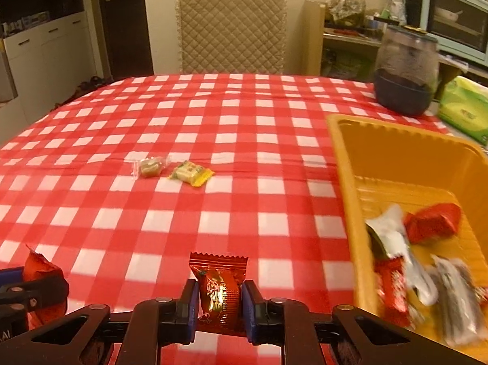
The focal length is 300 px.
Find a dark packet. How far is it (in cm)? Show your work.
Location: (219, 275)
Endpoints: (216, 333), (218, 255)
Span in the image = sqrt((218 - 216)**2 + (333 - 255)**2) = 78 px
Physical span ~ 3.8 cm
Depth = focal length * physical span / span in the image = 300 * 3.8 / 78 = 14.6 cm
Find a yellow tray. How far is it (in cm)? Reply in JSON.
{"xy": [387, 164], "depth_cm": 30.6}
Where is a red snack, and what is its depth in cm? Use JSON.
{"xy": [437, 222], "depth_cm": 22.1}
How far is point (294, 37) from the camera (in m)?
1.168
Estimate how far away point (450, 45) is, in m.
0.784
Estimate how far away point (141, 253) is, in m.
0.259
